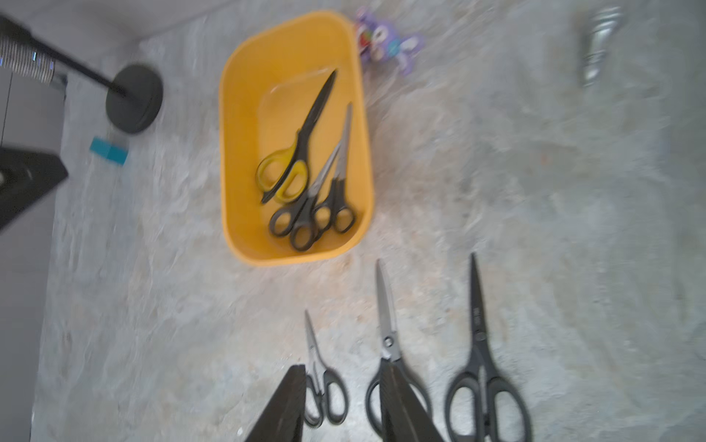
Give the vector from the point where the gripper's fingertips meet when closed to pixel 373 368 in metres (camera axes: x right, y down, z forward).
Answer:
(0.033, 0.088, 0.178)

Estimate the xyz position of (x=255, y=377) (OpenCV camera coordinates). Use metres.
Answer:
(-0.111, 0.171, 0.314)

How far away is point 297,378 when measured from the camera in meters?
0.084

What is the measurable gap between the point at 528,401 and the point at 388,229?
20.0 centimetres

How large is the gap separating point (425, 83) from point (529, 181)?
0.152 meters

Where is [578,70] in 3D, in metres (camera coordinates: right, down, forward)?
(0.235, -0.151, 0.247)

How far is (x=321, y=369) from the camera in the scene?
29.1 cm

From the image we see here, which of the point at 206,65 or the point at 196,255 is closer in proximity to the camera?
the point at 196,255

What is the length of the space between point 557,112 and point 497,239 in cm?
13.2

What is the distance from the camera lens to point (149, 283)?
0.388 meters

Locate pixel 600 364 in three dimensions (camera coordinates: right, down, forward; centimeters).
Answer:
(22.8, 10.8, 21.8)

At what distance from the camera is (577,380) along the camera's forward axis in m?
0.221

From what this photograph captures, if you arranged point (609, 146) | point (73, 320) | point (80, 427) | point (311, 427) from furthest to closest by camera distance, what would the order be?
point (73, 320) > point (80, 427) > point (311, 427) > point (609, 146)

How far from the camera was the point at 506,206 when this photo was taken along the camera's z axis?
253 millimetres

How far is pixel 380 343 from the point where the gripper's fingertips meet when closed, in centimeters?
19.4

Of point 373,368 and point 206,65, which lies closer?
point 373,368

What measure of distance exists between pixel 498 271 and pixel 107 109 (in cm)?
65.0

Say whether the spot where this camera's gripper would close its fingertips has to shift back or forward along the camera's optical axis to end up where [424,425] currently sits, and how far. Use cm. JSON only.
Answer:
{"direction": "back", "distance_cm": 3.1}

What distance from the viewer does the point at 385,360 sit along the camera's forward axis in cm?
26.9

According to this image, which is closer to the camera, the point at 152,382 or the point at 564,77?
the point at 564,77

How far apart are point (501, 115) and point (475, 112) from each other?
25 millimetres

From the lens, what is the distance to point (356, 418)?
27.2 centimetres

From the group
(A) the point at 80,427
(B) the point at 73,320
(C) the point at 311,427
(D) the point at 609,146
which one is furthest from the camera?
(B) the point at 73,320

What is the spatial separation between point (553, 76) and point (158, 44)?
0.602 m

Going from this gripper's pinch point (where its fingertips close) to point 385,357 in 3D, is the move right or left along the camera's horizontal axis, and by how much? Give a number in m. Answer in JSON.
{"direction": "right", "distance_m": 0.046}

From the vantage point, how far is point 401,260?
0.911 ft

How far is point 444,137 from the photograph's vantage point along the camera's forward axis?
10.97 inches
